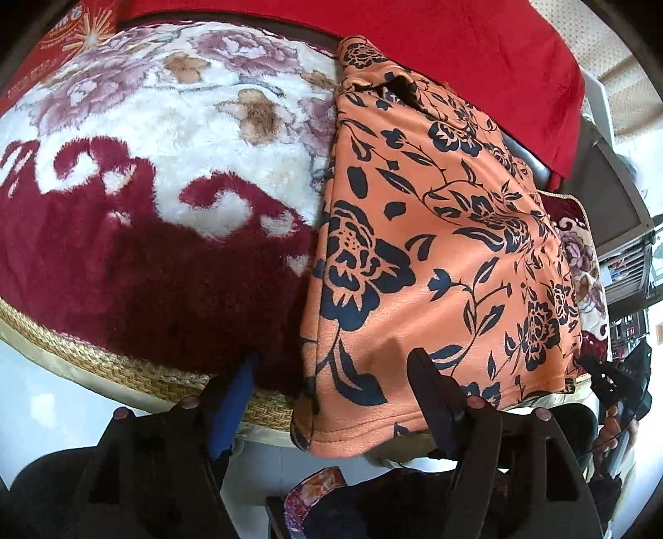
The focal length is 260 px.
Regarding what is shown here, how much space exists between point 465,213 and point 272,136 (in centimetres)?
15.3

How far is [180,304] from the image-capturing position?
0.316 ft

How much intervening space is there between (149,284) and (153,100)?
0.427ft

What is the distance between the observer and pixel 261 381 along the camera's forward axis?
4.22 inches

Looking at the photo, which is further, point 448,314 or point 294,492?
point 294,492

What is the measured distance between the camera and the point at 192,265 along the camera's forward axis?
10.2 centimetres

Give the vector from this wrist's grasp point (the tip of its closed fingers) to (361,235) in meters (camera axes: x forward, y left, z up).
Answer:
(0.002, -0.016, 0.061)

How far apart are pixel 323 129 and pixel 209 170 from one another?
0.359 feet

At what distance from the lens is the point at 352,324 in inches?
4.38

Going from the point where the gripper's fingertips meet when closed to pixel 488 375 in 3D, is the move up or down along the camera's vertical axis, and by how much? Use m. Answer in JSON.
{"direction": "down", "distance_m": 0.029}

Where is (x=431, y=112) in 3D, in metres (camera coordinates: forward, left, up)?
(0.202, -0.102, 0.176)

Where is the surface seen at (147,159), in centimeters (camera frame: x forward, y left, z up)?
(10.1, 10.3, 7.0)

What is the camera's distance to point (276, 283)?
119 mm

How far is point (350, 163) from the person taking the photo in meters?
0.15

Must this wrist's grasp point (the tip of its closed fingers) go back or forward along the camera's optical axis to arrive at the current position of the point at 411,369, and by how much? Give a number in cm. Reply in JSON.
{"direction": "back", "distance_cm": 2.6}

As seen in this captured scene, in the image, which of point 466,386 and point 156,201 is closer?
point 156,201

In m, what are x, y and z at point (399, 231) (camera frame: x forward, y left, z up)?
(0.143, -0.040, 0.031)

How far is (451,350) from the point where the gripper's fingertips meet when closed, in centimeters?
7.1

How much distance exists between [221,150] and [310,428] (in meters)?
0.16

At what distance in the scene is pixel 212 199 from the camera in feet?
0.38

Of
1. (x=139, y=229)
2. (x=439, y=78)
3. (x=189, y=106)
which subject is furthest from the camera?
(x=439, y=78)

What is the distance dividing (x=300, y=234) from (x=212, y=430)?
0.338 ft

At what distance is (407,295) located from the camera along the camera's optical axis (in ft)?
0.41

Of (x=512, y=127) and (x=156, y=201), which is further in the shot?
(x=512, y=127)

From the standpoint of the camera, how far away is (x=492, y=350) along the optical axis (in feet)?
0.48

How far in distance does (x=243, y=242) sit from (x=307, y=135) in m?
0.11

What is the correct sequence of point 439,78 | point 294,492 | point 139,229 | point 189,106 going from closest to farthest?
point 139,229 < point 189,106 < point 294,492 < point 439,78
